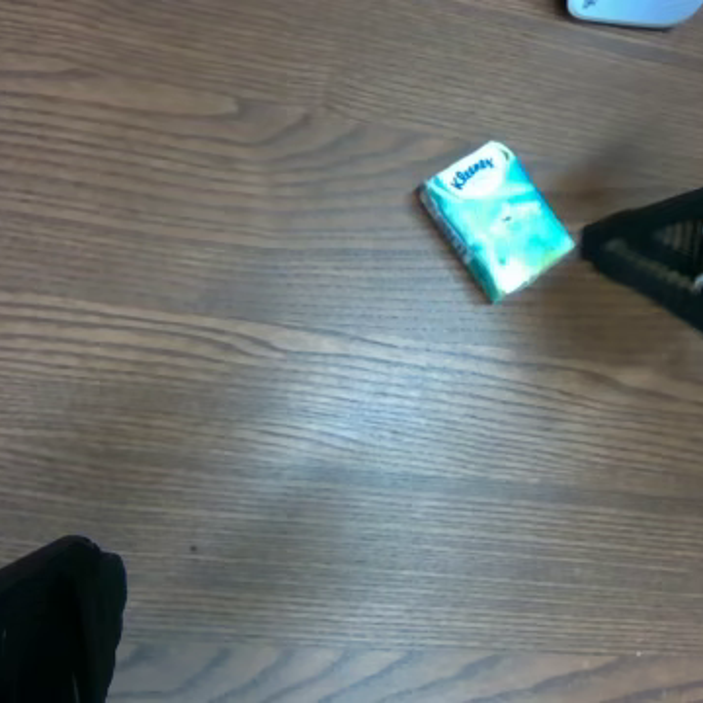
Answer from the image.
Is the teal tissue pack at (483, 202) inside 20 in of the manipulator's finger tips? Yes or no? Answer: Yes.
